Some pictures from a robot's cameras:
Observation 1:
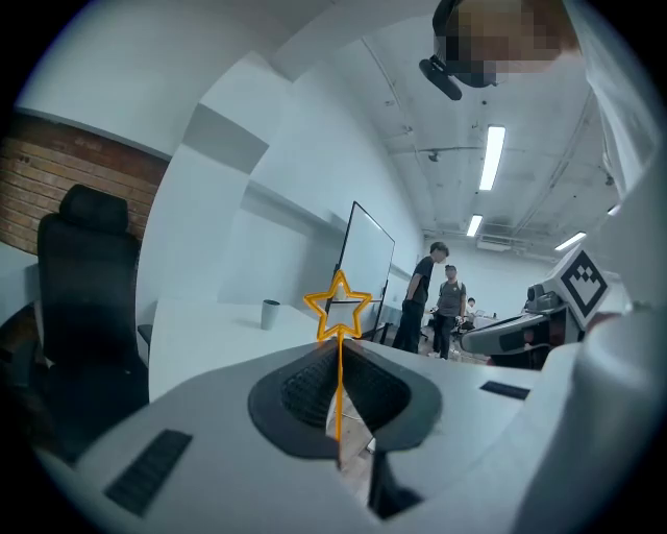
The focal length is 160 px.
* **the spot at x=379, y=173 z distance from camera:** 1.89 metres.
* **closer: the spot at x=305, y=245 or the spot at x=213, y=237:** The spot at x=213, y=237.
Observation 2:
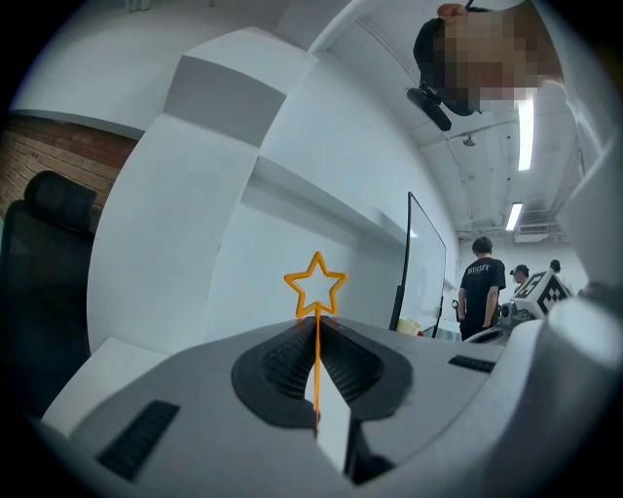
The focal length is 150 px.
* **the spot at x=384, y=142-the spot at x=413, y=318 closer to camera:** The spot at x=413, y=318.
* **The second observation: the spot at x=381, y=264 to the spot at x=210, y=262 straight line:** 1.09 metres.
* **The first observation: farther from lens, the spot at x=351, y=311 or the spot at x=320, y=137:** The spot at x=351, y=311.
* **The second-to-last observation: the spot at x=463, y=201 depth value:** 2.69 metres.
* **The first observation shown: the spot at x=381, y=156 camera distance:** 1.87 metres.
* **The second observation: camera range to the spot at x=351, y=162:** 0.74 metres.
